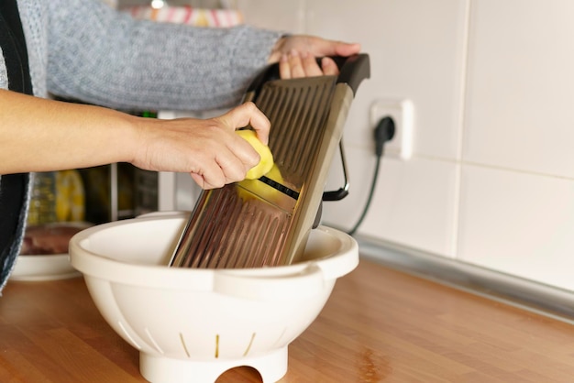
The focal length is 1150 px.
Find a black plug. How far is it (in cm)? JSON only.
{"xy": [383, 134], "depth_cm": 168.4}
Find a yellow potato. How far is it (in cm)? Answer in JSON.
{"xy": [262, 153], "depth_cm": 132.7}
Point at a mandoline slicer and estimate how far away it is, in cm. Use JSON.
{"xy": [289, 182], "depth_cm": 134.1}
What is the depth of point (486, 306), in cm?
148.8
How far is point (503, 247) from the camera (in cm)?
153.0
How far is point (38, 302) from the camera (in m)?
1.491
